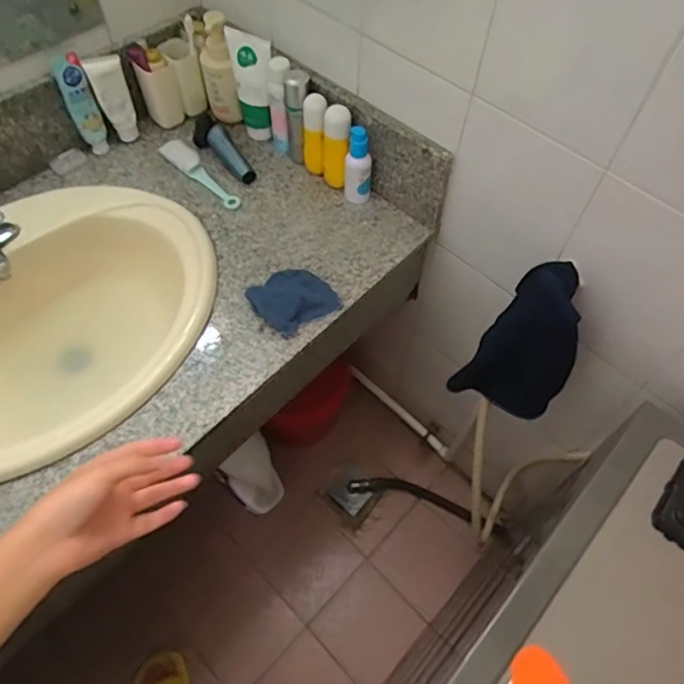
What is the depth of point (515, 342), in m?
0.780
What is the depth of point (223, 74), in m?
0.986
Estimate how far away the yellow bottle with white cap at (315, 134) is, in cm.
96.0
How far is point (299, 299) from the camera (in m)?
0.827
